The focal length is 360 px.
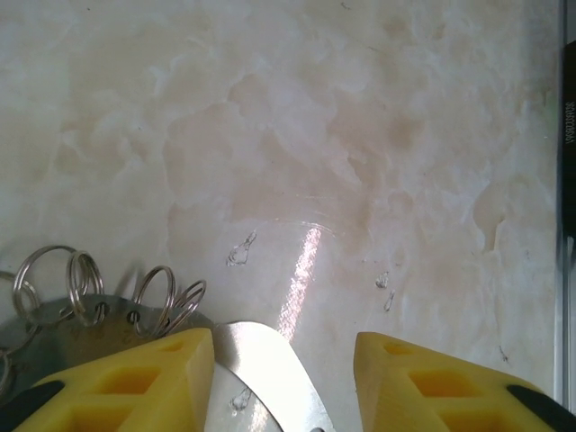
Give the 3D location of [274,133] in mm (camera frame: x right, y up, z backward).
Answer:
(-3, 38, -156)

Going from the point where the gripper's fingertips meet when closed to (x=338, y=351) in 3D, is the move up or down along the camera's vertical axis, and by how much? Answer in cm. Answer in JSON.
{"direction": "down", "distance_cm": 2.1}

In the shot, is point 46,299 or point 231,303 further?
point 231,303

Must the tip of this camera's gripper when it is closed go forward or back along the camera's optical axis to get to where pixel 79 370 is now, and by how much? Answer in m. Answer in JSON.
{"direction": "back", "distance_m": 0.025}

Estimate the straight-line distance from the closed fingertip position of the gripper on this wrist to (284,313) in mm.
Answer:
47

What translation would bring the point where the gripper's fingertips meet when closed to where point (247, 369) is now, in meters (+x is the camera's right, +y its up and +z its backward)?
(-0.013, -0.021, -0.036)

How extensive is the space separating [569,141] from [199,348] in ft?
1.09

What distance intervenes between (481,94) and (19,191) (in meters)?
0.27

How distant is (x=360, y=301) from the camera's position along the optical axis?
6.26 inches

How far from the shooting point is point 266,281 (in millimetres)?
140

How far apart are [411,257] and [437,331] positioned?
3.9 cm

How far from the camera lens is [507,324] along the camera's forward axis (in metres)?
0.20

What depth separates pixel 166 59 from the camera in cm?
14.0

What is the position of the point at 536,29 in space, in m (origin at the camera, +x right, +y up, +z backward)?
(0.223, 0.166, -0.306)

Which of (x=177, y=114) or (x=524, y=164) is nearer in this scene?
(x=177, y=114)

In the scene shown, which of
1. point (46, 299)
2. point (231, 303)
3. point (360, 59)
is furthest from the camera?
point (360, 59)

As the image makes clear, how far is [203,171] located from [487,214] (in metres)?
0.18

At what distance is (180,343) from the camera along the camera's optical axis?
0.08 m

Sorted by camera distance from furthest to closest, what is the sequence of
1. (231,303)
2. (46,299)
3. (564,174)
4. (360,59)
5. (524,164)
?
(564,174), (524,164), (360,59), (231,303), (46,299)

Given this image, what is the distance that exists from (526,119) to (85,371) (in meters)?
0.32

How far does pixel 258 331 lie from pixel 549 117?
0.976 ft

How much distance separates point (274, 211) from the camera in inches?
5.84

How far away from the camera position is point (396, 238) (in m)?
0.18

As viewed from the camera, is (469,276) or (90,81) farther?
(469,276)

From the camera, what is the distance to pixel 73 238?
11.2 cm

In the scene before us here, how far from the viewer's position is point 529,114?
10.58 inches

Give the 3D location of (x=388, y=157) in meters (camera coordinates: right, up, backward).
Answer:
(0.056, 0.032, -0.186)
